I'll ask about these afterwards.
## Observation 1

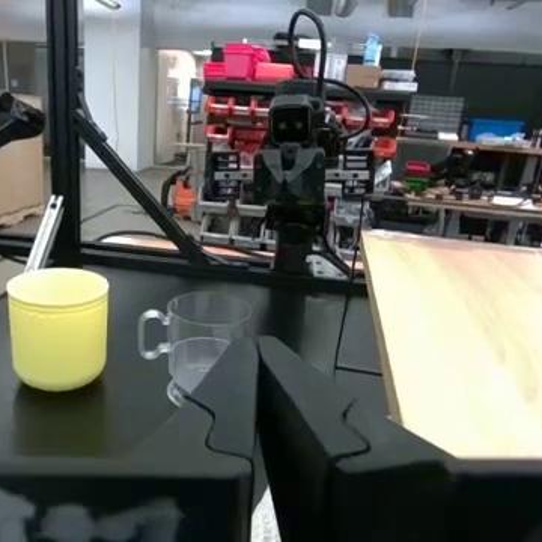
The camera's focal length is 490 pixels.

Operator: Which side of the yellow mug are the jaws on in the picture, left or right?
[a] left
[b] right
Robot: [b] right
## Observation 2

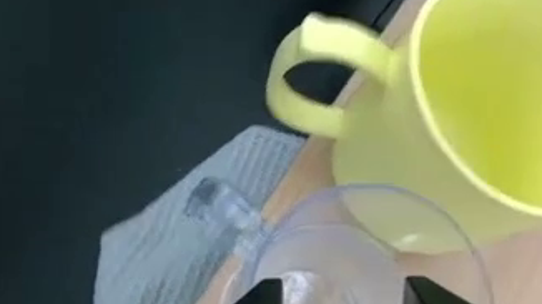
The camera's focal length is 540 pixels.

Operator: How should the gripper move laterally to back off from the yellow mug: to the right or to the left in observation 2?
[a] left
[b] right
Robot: [a] left
